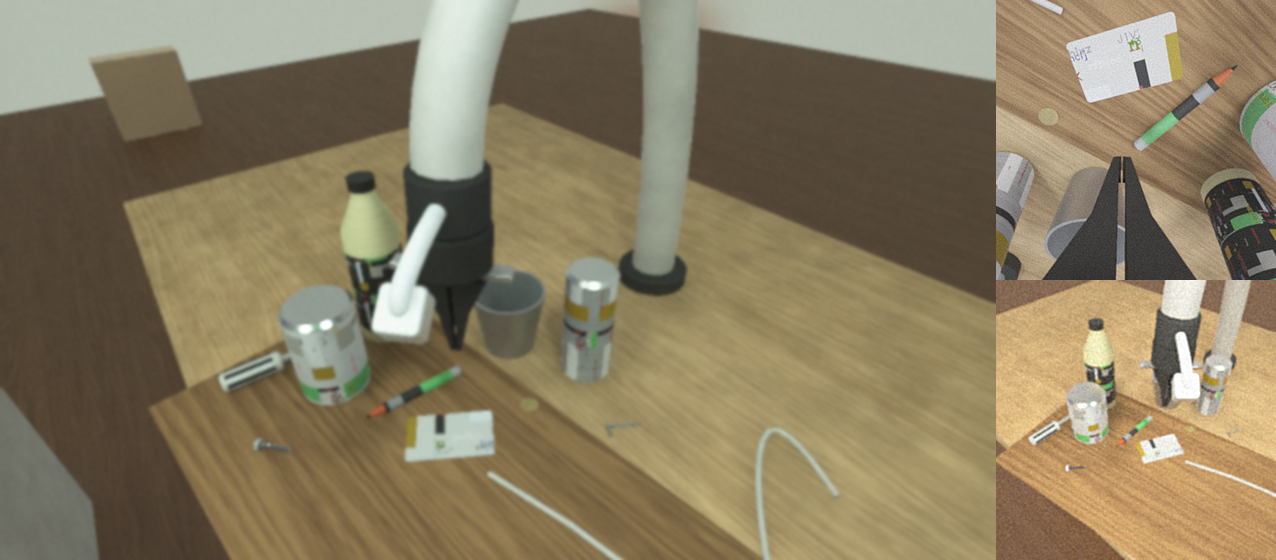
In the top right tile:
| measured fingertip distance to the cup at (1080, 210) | 0.088 meters. |
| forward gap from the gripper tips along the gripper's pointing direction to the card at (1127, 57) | 0.090 meters. |
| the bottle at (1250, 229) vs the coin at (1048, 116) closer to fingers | The coin. |
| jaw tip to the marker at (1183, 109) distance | 0.098 meters. |
